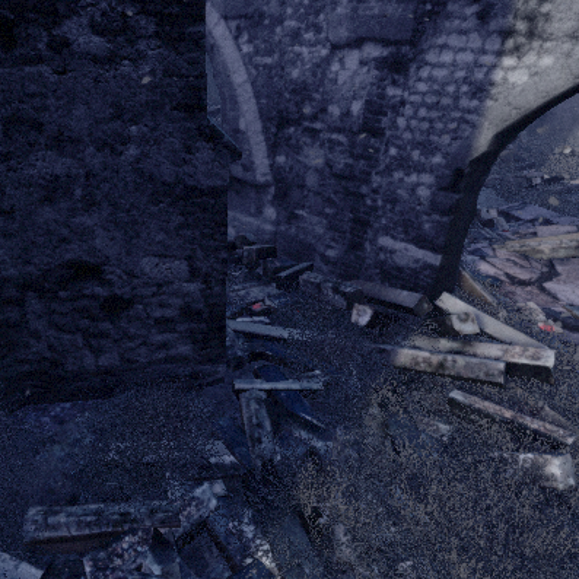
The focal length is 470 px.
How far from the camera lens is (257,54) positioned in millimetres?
5508

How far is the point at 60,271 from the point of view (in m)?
3.32

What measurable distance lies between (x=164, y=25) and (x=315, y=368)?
3107 millimetres

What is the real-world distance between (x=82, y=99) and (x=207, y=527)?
2862 millimetres

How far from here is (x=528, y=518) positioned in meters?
2.99

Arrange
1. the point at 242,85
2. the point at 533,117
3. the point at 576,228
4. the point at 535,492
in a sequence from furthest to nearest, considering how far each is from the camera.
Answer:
the point at 576,228 → the point at 242,85 → the point at 533,117 → the point at 535,492

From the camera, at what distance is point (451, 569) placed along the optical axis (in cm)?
281

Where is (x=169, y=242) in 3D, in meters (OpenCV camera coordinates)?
(-0.93, -0.36, 3.49)

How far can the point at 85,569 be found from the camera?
252 centimetres

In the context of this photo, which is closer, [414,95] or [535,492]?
[535,492]

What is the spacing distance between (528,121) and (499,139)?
0.30m

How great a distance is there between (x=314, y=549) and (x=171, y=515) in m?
0.89

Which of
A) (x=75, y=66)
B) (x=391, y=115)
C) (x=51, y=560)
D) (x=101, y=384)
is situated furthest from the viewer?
(x=391, y=115)

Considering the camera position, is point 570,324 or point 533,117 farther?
point 570,324

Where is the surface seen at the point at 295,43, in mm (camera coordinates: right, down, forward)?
(40, -2744, 5168)

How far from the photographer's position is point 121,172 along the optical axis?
3134 mm

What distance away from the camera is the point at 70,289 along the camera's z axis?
134 inches

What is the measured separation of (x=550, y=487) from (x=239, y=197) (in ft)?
15.7

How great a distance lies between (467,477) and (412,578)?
3.98ft

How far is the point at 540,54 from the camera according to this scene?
13.0 feet

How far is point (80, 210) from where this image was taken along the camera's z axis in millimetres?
3162

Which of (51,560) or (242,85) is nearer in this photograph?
(51,560)

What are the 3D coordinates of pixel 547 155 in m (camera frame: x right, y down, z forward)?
(7.90, -4.19, 15.34)
